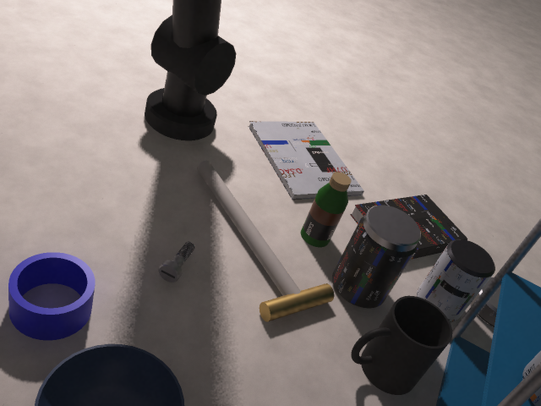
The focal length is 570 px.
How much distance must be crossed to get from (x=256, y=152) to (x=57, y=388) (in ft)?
1.923

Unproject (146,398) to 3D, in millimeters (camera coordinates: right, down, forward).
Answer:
(-135, 214, 620)

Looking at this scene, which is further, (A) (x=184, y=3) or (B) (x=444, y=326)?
(A) (x=184, y=3)

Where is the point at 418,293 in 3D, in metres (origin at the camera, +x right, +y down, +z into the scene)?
(0.228, 0.139, 0.877)

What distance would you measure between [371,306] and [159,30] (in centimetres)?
56.6

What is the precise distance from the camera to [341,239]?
936mm

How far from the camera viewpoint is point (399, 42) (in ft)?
5.615

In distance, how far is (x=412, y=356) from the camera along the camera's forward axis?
2.233ft

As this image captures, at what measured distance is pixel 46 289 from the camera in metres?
0.704

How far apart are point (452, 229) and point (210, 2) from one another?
562 millimetres

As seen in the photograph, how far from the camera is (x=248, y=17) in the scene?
153.1cm

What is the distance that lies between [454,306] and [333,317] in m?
0.183

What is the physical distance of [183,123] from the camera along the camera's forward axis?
0.999 metres

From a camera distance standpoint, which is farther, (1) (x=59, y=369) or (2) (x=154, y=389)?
(2) (x=154, y=389)

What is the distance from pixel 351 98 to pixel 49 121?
27.11 inches

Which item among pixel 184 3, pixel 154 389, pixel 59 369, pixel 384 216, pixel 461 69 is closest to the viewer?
pixel 59 369

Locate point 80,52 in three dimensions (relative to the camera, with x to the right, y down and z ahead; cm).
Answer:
(-38.4, -30.4, 115.0)

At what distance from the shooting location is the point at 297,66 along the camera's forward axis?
1387 millimetres

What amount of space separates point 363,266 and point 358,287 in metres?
0.037

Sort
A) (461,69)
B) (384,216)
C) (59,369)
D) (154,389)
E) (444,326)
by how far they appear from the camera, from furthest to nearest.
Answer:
1. (461,69)
2. (384,216)
3. (444,326)
4. (154,389)
5. (59,369)

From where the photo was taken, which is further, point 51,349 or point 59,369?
point 51,349

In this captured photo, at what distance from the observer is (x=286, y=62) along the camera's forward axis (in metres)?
1.388

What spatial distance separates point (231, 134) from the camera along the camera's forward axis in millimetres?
1081
